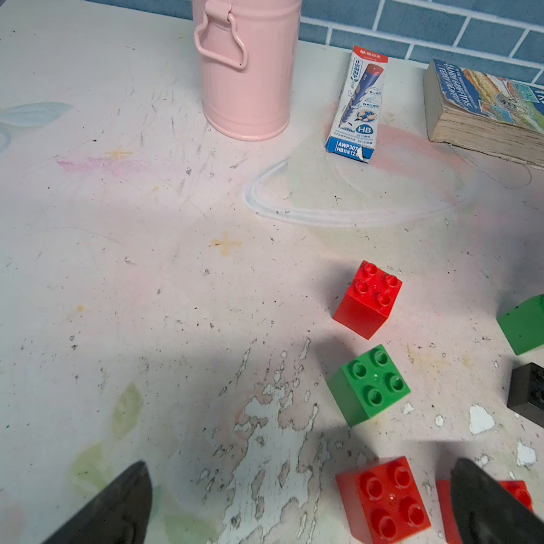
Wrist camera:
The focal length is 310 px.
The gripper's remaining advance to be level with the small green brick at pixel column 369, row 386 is seven centimetres.
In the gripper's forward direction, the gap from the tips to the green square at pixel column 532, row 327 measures thirteen centimetres.
